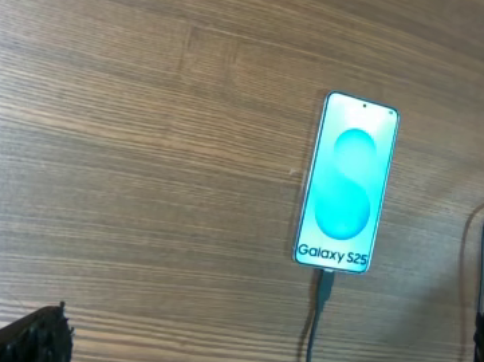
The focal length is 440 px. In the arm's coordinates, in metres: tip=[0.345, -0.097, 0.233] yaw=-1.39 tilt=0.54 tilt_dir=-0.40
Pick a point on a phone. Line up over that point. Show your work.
Phone: at (358, 126)
Going straight down, the gripper lands at: (178, 219)
Gap right in the picture ≈ 0.148 m
Gap up in the picture ≈ 0.076 m
Picture right, in the arm's axes = (cos(yaw), sin(yaw)) = (cos(-1.39), sin(-1.39)) = (0.180, -0.984)
Picture up, in the arm's axes = (-sin(yaw), cos(yaw)) = (0.984, 0.180)
Move = gap right × picture right + gap up × picture up = 0.148 × (0.180, -0.984) + 0.076 × (0.984, 0.180) = (0.101, -0.132) m
Goal = tip + move = (0.345, -0.097) + (0.101, -0.132) = (0.446, -0.229) m
Length of the move = √(0.101² + (-0.132)²) = 0.166 m
Already lined up (within 0.02 m)? 0.166 ≥ 0.02, so no
